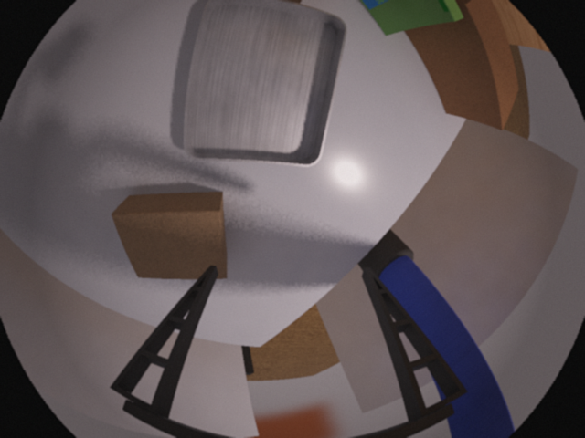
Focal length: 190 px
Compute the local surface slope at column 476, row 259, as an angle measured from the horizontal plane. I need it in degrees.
90°
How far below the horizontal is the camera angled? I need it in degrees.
55°
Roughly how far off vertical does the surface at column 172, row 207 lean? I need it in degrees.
1°
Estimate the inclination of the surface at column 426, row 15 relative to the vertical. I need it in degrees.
0°
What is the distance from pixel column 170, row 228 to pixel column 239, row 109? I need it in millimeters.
107 millimetres
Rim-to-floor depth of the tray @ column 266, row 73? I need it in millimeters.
17 millimetres
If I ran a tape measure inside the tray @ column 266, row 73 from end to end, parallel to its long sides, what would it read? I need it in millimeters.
131 millimetres
